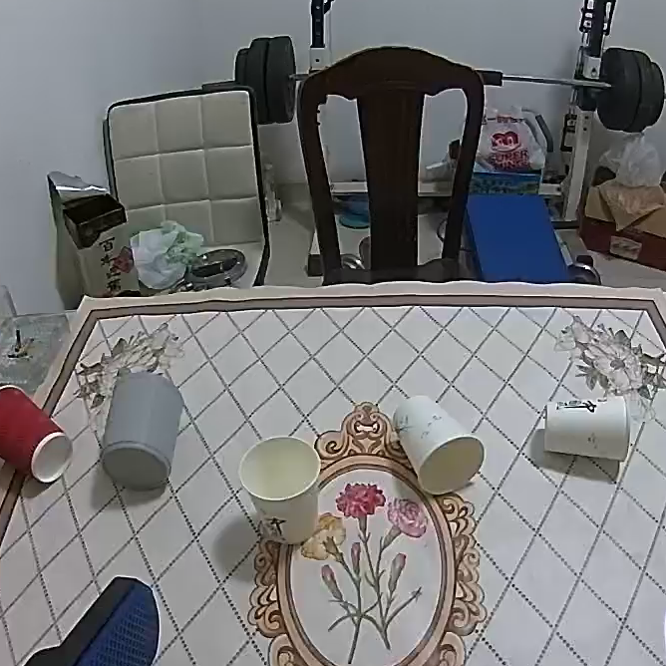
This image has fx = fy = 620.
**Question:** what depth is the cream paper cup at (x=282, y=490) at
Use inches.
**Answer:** 20.8 in, roughly.

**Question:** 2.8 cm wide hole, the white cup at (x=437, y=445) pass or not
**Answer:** nope

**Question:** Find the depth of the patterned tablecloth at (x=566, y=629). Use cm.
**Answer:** It's roughly 51.5 cm from the lens.

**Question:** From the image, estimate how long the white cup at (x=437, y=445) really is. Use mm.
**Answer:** 103 mm or so.

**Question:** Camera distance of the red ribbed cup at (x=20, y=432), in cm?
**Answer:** Depth: 57.9 cm.

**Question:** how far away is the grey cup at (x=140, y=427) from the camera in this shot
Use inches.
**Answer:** 22.9 in, roughly.

